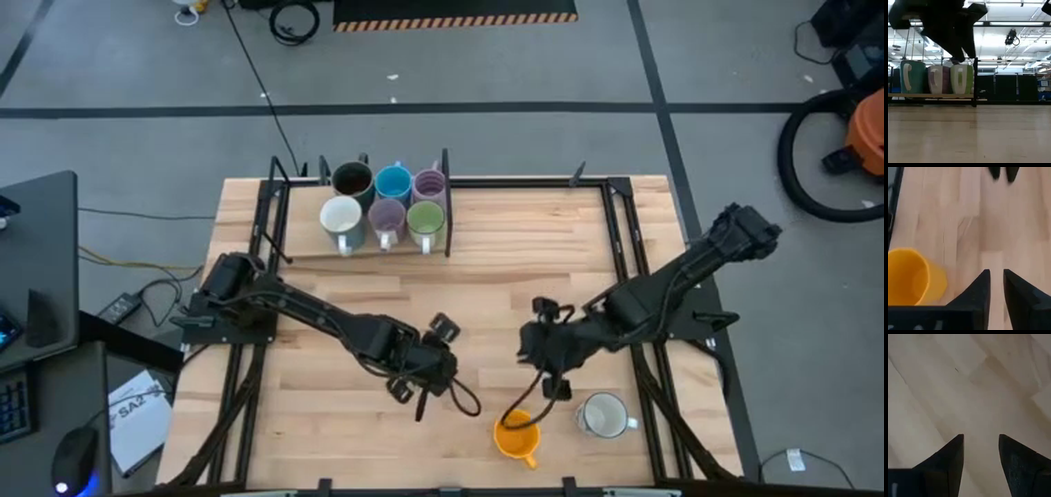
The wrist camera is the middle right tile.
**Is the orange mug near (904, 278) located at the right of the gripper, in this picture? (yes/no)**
No

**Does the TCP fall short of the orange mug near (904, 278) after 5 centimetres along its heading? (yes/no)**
Yes

